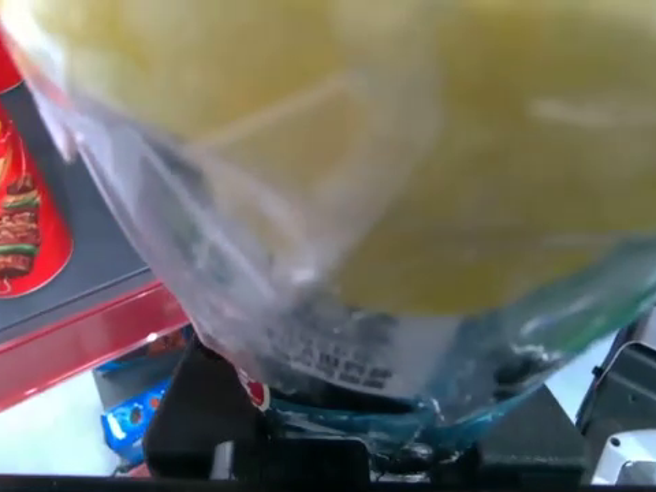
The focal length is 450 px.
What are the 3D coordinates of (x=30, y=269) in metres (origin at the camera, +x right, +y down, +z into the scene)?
(-0.173, 0.014, 0.247)

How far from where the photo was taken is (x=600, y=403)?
1.325ft

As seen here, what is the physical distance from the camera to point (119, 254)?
27.7 centimetres

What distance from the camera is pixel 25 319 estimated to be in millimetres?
248

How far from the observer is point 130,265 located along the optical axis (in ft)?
0.900

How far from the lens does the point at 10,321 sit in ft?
0.807

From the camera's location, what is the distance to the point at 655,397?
40.5 cm

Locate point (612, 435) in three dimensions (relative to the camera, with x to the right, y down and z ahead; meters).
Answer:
(0.242, 0.161, 0.388)

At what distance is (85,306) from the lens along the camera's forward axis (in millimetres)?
258

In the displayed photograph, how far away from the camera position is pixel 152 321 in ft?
0.929

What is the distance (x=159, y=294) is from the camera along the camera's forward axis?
0.906 ft

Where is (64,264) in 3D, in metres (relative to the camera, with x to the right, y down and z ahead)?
(-0.165, 0.012, 0.268)
